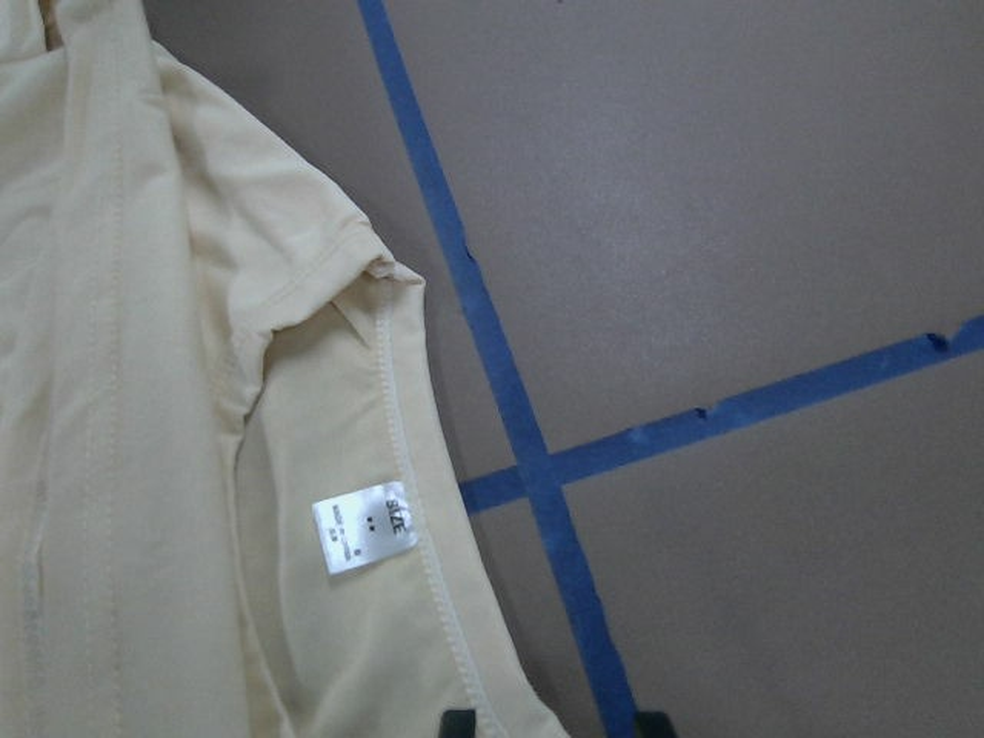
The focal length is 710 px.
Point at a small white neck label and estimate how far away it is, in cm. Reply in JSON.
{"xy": [363, 523], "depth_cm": 20.5}
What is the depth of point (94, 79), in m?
0.273
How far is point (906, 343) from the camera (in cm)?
21.4
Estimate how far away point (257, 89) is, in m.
0.284
